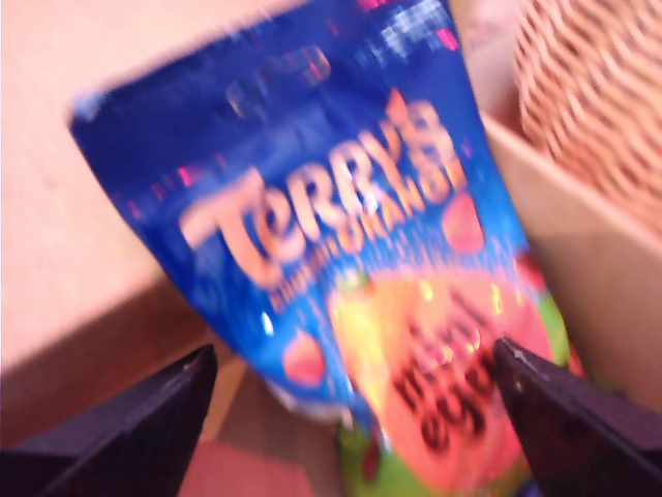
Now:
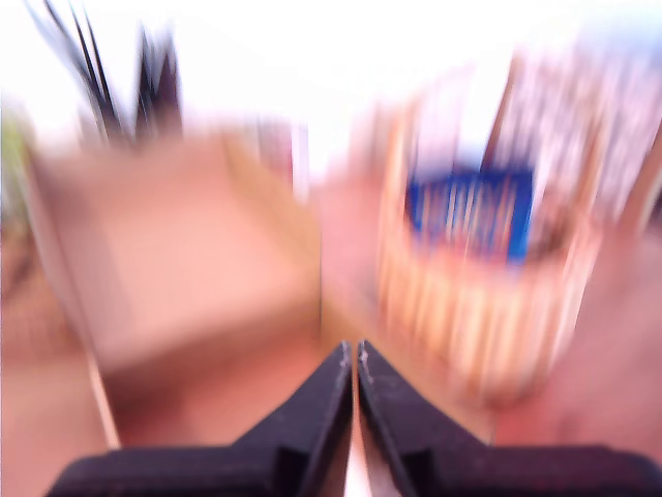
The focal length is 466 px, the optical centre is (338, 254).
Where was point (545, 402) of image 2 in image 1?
out of view
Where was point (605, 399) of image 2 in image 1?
out of view
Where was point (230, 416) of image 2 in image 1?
out of view
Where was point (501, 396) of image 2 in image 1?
out of view
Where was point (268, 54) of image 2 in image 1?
out of view
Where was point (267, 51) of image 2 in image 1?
out of view
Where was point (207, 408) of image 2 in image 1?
out of view
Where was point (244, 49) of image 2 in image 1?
out of view
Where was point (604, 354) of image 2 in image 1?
out of view
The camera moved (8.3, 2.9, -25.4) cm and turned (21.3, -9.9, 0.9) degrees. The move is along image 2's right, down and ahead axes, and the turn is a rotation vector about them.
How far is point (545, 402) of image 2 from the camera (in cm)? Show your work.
Match in image 1: out of view, so can't triangulate
Depth ≈ 35.0 cm
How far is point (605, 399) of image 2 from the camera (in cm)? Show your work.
Match in image 1: out of view, so can't triangulate
Depth ≈ 35.2 cm
